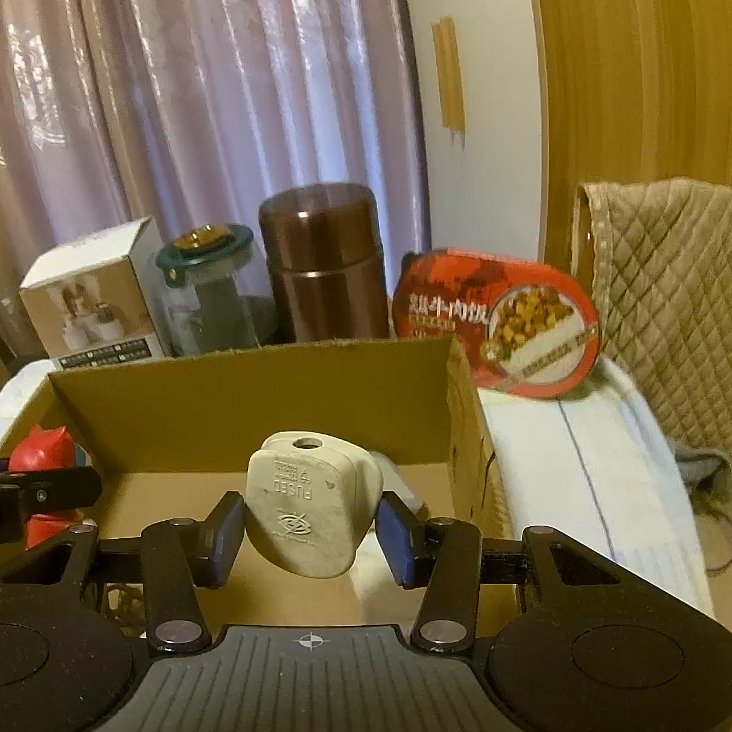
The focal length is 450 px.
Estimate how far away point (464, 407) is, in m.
0.26
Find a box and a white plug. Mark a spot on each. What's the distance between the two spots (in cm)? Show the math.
Box: at (92, 303), depth ≈ 39.9 cm
White plug: at (312, 492), depth ≈ 12.5 cm
Gap in the image plane ≈ 24.5 cm
Depth gap = 39.9 - 12.5 = 27.4 cm
Distance = √(gap in the image plane² + depth gap²) = √(24.5² + 27.4²) = 36.8 cm
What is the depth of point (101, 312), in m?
0.41
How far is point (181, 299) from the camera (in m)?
0.41
